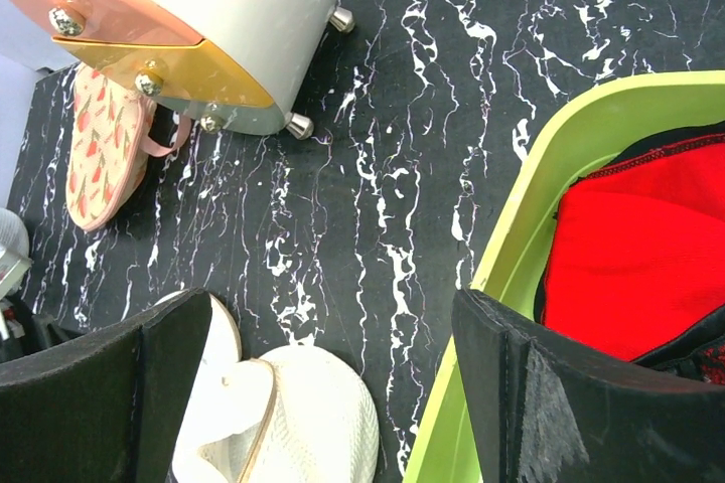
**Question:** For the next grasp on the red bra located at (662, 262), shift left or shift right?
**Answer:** Right for the red bra located at (662, 262).

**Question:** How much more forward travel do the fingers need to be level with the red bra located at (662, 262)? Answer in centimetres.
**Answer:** 7.1 centimeters forward.

